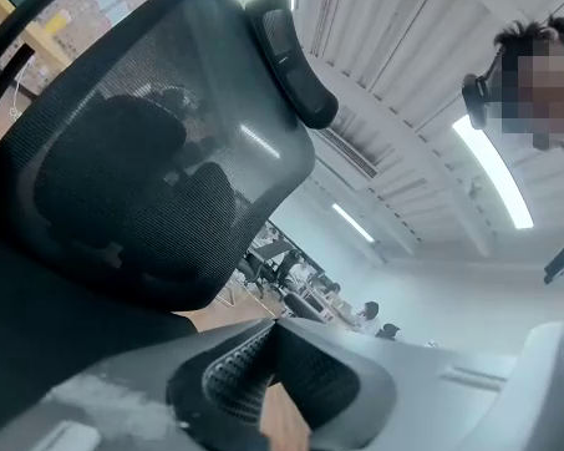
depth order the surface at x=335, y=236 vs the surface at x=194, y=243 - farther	the surface at x=335, y=236
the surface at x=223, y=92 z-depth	0.9 feet
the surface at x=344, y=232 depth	13.5 feet
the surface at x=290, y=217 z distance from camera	13.7 feet
